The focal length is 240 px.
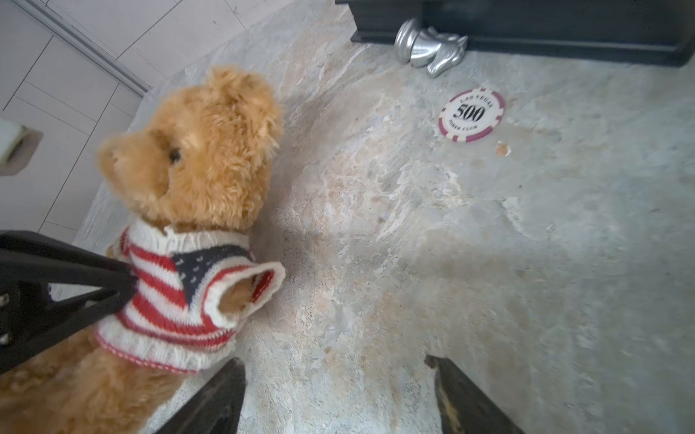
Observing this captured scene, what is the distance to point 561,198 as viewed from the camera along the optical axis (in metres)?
0.132

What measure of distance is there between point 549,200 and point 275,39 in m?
0.404

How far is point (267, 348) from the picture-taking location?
0.193 metres

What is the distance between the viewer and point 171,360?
0.151m

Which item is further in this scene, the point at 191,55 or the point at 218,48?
the point at 191,55

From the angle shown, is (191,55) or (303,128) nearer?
(303,128)

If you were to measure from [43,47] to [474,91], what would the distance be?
0.870 metres

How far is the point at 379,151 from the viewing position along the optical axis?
0.202 metres

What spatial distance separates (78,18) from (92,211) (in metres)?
0.387

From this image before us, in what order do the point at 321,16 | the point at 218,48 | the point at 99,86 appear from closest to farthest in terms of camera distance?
1. the point at 321,16
2. the point at 218,48
3. the point at 99,86

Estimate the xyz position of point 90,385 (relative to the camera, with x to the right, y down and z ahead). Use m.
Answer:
(-0.152, 0.088, 0.151)

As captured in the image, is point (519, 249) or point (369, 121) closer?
point (519, 249)

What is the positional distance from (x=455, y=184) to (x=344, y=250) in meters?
0.088

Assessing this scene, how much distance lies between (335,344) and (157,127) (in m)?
0.185

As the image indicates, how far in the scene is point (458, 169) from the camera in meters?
0.165

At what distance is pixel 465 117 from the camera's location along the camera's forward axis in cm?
17.2

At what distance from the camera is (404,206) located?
0.575 feet

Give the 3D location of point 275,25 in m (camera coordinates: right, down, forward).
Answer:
(-0.093, -0.307, 0.382)

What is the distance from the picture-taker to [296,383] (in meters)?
0.172

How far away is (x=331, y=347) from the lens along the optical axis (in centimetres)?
16.8

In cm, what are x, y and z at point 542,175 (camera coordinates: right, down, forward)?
(12.0, -3.2, 14.0)

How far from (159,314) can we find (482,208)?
0.211m

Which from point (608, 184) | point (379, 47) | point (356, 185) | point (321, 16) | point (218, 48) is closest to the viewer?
point (608, 184)
